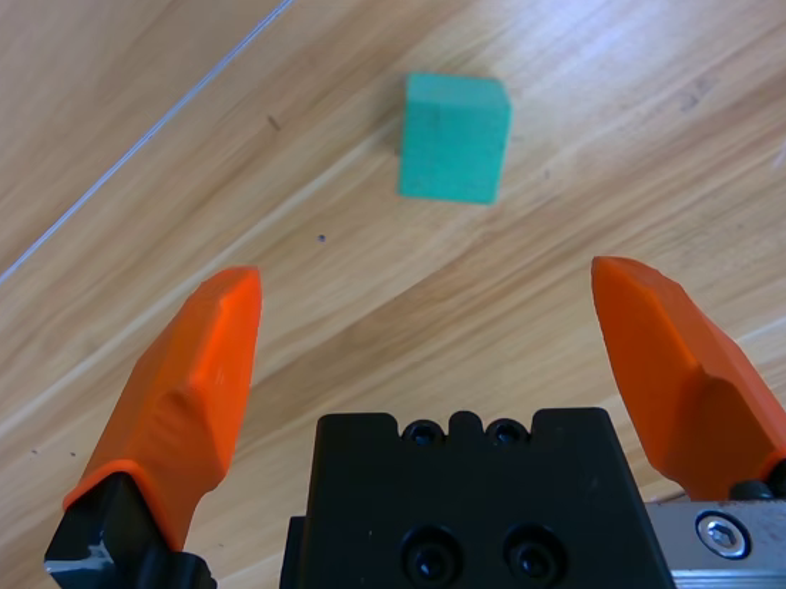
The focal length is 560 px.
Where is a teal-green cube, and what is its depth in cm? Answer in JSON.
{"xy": [459, 115], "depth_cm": 21.0}
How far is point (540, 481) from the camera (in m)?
0.07
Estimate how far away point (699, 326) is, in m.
0.10
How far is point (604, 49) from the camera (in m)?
0.23
